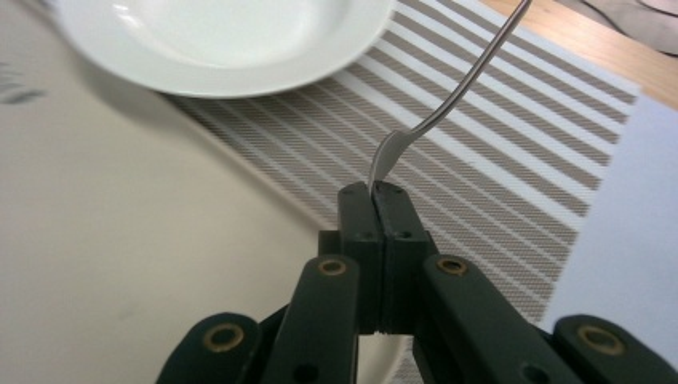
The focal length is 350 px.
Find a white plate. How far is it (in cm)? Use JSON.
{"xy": [208, 48], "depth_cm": 22.5}
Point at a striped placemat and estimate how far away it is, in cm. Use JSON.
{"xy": [499, 175], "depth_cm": 20.9}
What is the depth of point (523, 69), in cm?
25.1
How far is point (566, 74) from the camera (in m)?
0.254
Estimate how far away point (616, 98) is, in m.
0.248
